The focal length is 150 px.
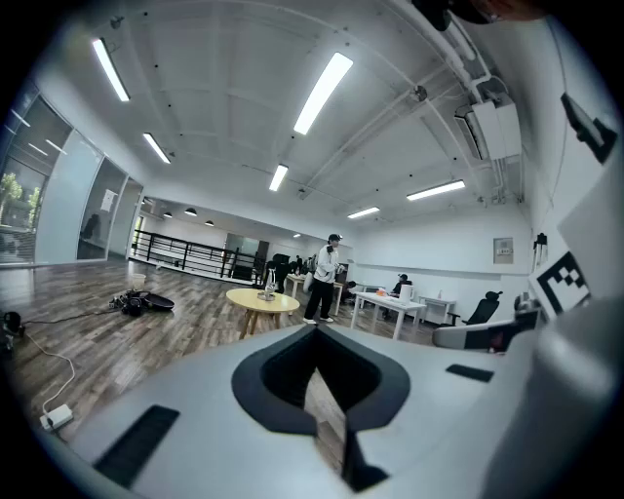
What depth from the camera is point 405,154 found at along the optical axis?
2.428 meters

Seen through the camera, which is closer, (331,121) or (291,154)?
(331,121)

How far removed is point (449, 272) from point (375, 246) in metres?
2.785

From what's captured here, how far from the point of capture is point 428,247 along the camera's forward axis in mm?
3599

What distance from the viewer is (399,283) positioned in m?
3.688

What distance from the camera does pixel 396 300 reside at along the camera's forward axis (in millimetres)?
1846

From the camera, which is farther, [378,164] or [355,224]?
[355,224]

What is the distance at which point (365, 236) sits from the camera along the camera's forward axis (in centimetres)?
600.1

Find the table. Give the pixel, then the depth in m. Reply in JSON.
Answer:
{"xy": [255, 302], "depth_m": 1.025}

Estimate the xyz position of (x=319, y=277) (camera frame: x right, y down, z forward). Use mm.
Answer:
(76, 479, 2671)

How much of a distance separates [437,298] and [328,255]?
10.343 feet

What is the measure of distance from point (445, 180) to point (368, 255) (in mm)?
3714

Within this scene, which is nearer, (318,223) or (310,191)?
(310,191)

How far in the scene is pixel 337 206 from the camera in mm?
5393

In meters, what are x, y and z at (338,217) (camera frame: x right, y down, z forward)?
(0.997, -1.414, 6.077)

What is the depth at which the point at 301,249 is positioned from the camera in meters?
6.680

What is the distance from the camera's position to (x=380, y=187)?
367.8 cm

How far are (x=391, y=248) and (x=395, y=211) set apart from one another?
4.077 ft
